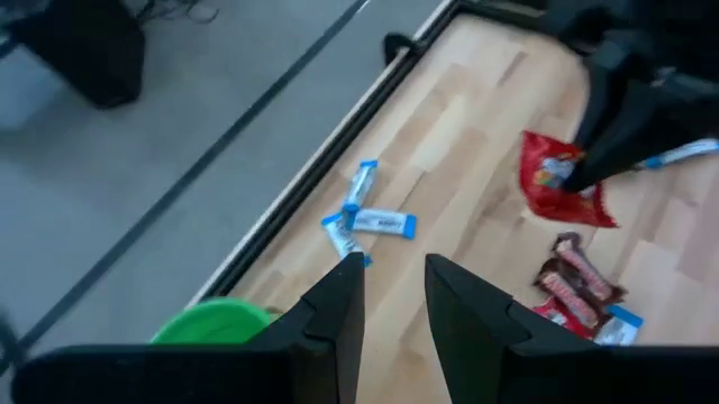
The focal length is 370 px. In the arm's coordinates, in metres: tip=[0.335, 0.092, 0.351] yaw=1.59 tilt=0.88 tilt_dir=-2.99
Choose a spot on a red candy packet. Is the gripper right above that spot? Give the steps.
Red candy packet: at (551, 156)
Where the gripper would land: (422, 373)
Gap right in the picture ≈ 0.094 m
Gap up in the picture ≈ 0.101 m
Picture right, in the arm's axes = (cos(yaw), sin(yaw)) = (cos(1.59), sin(1.59)) = (-0.019, 1.000)
Picture up, in the arm's axes = (-sin(yaw), cos(yaw)) = (-1.000, -0.019)
Move = gap right * picture right + gap up * picture up = 0.094 * (-0.019, 1.000) + 0.101 * (-1.000, -0.019) = (-0.103, 0.092) m
Goal = tip + move = (0.335, 0.092) + (-0.103, 0.092) = (0.232, 0.184) m
Length of the move = sqrt((-0.103)^2 + 0.092^2) = 0.138 m
Lined up (within 0.02 m)? 0.138 >= 0.02, so no
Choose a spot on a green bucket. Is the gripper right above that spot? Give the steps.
Green bucket: at (226, 320)
Where the gripper would land: (422, 373)
Gap right in the picture ≈ -0.198 m
Gap up in the picture ≈ 0.046 m
Picture right, in the arm's axes = (cos(yaw), sin(yaw)) = (cos(1.59), sin(1.59)) = (-0.019, 1.000)
Picture up, in the arm's axes = (-sin(yaw), cos(yaw)) = (-1.000, -0.019)
Move = gap right * picture right + gap up * picture up = -0.198 * (-0.019, 1.000) + 0.046 * (-1.000, -0.019) = (-0.042, -0.199) m
Goal = tip + move = (0.335, 0.092) + (-0.042, -0.199) = (0.293, -0.107) m
Length of the move = sqrt((-0.042)^2 + (-0.199)^2) = 0.203 m
Lined up (within 0.02 m)? 0.203 >= 0.02, so no
